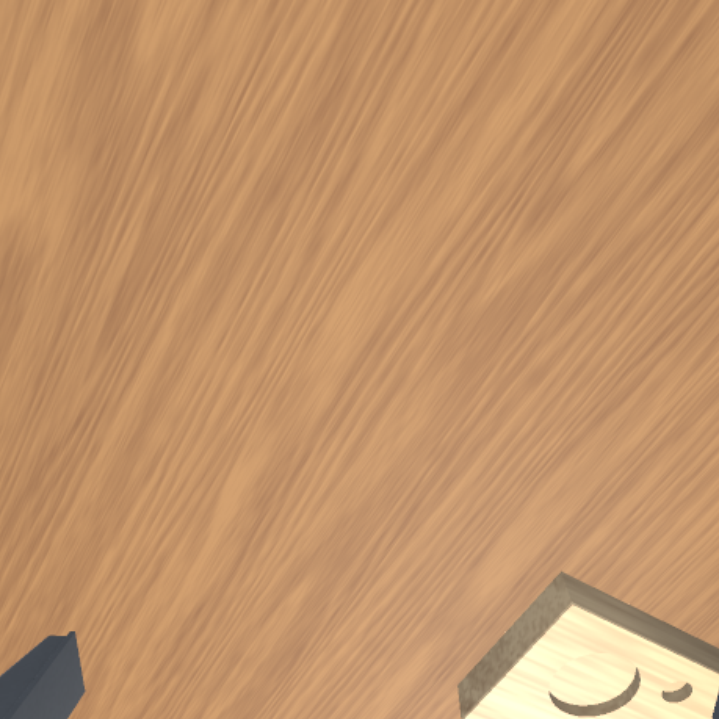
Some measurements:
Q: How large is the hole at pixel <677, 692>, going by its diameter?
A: ~1 centimetre
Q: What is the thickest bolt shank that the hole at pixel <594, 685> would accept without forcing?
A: ~3 centimetres
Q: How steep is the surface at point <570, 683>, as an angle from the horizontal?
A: ~0 deg
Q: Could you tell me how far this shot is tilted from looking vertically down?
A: ~24 deg
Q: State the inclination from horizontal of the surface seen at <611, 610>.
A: ~90 deg
